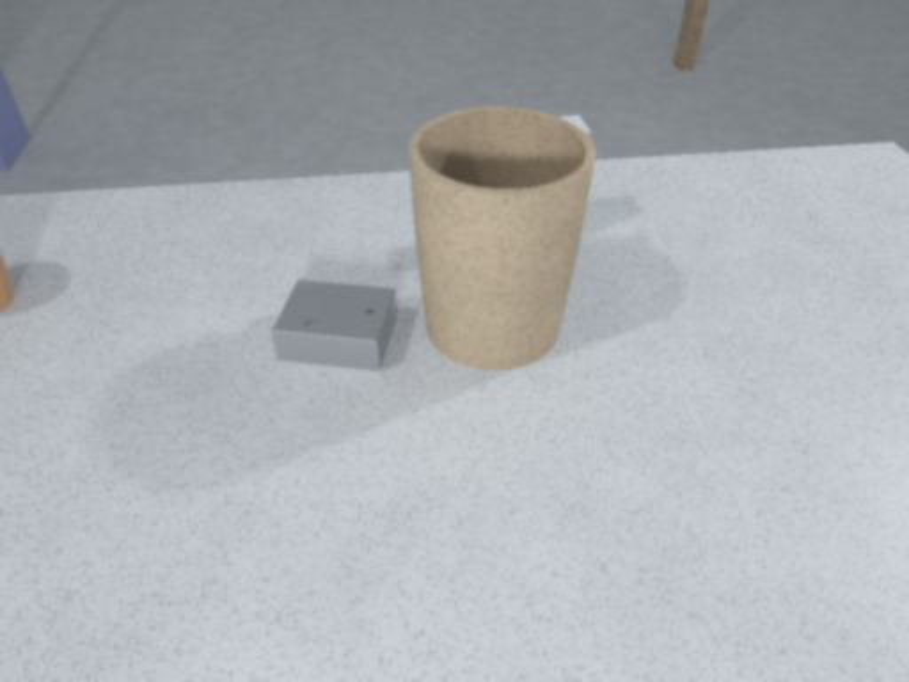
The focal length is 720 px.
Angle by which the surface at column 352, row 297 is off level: 0 degrees
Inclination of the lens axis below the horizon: 42 degrees
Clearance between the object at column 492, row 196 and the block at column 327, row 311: 1.7 cm
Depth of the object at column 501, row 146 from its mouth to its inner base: 11.2 cm
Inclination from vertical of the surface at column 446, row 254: 3 degrees
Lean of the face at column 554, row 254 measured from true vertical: 3 degrees
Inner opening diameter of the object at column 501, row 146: 8.6 cm
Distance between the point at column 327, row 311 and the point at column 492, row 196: 13.6 cm
